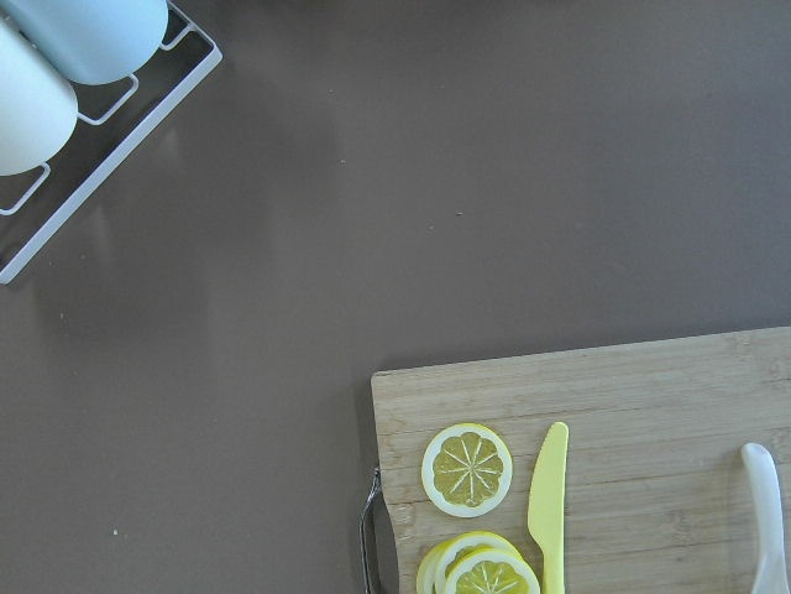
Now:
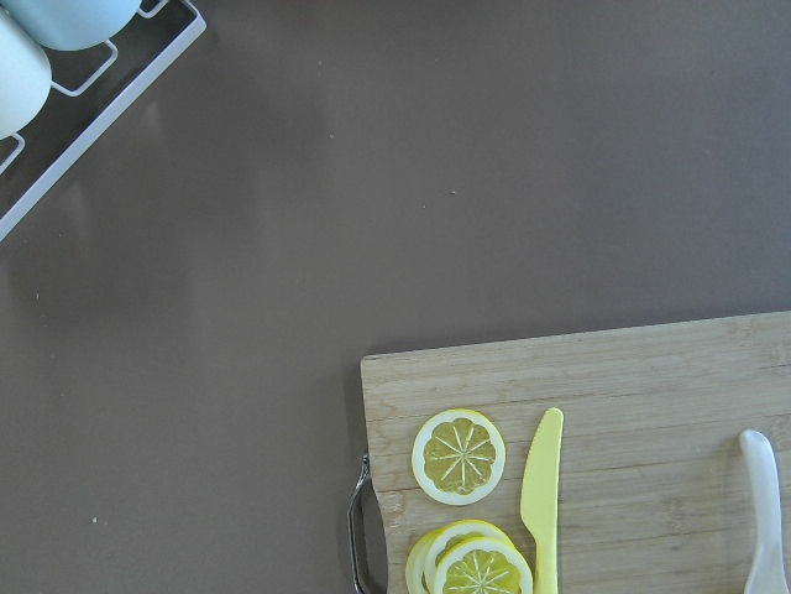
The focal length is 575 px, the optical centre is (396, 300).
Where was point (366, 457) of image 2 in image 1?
[377, 470]
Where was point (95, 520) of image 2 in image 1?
[116, 532]
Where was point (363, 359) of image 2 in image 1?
[374, 375]
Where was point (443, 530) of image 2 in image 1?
[452, 541]
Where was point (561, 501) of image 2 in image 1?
[568, 513]
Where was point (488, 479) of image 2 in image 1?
[496, 492]
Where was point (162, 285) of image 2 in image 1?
[180, 304]
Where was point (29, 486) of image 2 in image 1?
[52, 500]
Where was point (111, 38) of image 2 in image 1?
[135, 72]
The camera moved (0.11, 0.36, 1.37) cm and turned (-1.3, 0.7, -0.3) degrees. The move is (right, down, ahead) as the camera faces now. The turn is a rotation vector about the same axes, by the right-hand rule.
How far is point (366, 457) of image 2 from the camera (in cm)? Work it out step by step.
Same point in image 1: (377, 470)
Lens distortion: small
Without the rotation = (377, 470) rotated by (1.3, -0.7, 0.3) degrees = (369, 456)
Shift in x = 369 - 366 = 3 px, too small to triangulate
Depth by eye ≈ 36.7 cm
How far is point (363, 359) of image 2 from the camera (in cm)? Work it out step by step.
Same point in image 1: (374, 375)
Lens distortion: small
Without the rotation = (374, 375) rotated by (1.3, -0.7, 0.3) degrees = (367, 362)
Shift in x = 367 - 363 = 4 px, too small to triangulate
Depth by eye ≈ 36.6 cm
